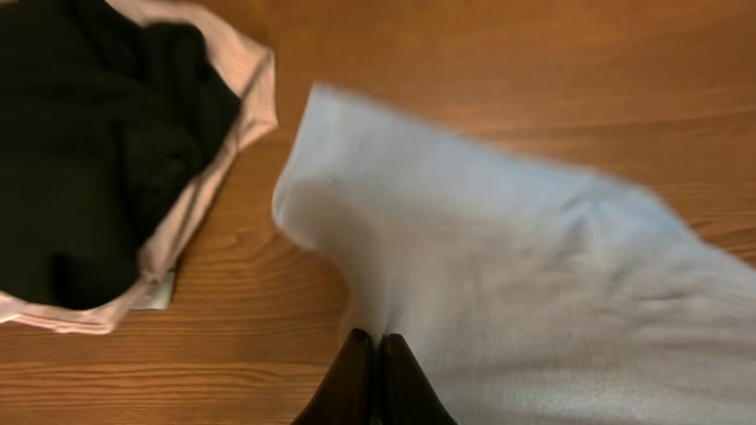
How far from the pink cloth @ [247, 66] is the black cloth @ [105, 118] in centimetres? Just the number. 12.7
